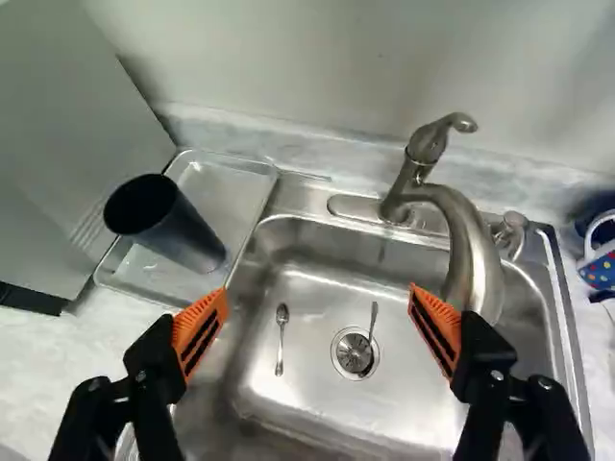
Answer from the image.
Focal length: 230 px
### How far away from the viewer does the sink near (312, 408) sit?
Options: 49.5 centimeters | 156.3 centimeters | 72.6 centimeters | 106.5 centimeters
49.5 centimeters

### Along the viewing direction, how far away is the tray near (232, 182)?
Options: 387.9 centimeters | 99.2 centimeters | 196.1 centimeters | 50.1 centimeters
50.1 centimeters

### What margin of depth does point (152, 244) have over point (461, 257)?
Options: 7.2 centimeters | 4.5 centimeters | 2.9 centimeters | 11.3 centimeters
7.2 centimeters

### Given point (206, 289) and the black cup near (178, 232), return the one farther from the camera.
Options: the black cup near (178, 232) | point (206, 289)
point (206, 289)

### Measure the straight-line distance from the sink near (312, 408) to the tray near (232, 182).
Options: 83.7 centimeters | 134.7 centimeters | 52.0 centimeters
52.0 centimeters

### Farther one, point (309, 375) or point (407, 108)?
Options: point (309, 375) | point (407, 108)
point (309, 375)

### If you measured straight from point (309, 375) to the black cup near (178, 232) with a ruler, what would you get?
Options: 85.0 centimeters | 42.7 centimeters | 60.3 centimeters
42.7 centimeters

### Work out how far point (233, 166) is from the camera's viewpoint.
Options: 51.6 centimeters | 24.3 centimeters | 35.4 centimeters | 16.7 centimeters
51.6 centimeters

